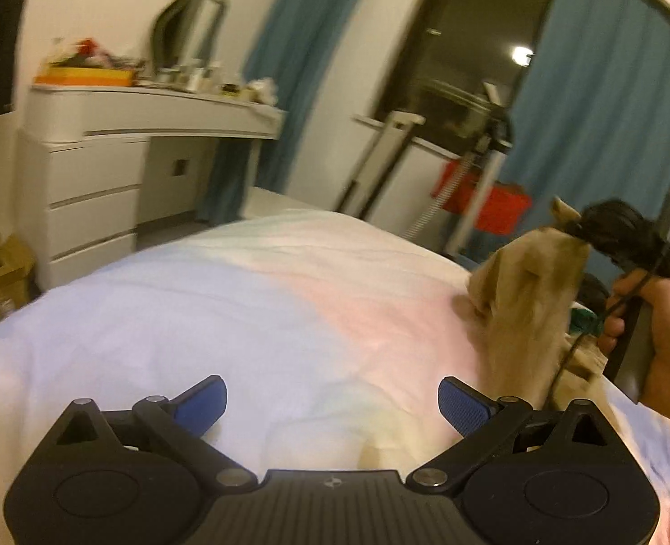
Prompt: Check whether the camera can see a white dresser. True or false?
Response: true

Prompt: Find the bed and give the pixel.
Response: (x=195, y=300)

